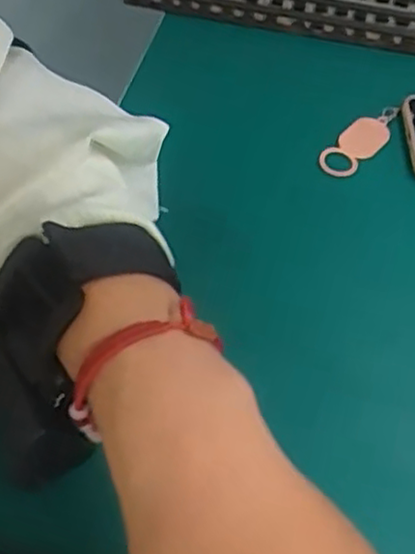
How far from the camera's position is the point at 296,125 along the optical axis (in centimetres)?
56.2

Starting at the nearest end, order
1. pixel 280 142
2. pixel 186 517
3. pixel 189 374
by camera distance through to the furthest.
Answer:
pixel 186 517 < pixel 189 374 < pixel 280 142

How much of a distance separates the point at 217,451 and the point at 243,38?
38.7cm

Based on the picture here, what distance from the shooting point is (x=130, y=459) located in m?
0.199

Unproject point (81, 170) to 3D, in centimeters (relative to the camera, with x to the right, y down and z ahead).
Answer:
(-4.6, -3.9, 25.5)

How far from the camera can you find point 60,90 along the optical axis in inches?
11.12

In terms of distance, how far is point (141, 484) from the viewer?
197 mm

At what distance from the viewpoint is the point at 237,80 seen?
0.549 m

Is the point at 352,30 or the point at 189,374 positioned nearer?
the point at 189,374

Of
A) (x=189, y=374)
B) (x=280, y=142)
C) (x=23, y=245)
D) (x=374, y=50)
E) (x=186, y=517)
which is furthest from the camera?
(x=280, y=142)

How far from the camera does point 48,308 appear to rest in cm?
22.7

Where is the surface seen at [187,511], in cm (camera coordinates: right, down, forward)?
(-0.5, 6.1, 18.8)

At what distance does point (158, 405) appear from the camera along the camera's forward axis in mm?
203

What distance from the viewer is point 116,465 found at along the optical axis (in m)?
0.202

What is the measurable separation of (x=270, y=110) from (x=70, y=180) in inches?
13.58

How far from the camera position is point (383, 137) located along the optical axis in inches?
17.64

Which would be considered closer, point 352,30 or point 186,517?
point 186,517

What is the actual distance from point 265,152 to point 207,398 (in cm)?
41.9

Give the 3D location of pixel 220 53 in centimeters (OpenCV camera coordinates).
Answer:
(1.0, -17.1, 53.3)

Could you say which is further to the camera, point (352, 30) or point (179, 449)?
point (352, 30)

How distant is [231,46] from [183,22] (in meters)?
0.040

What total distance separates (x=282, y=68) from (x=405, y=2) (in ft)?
0.383

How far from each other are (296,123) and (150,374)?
39.1 centimetres
